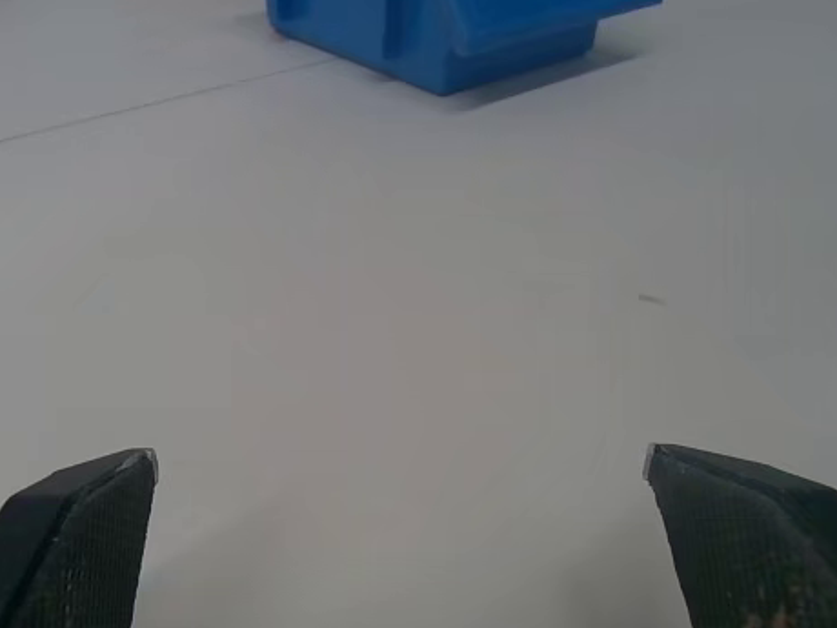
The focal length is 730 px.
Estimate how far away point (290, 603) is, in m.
0.123
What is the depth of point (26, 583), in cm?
6.5
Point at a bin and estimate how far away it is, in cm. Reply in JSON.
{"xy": [457, 37], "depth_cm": 27.8}
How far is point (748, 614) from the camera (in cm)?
7.6
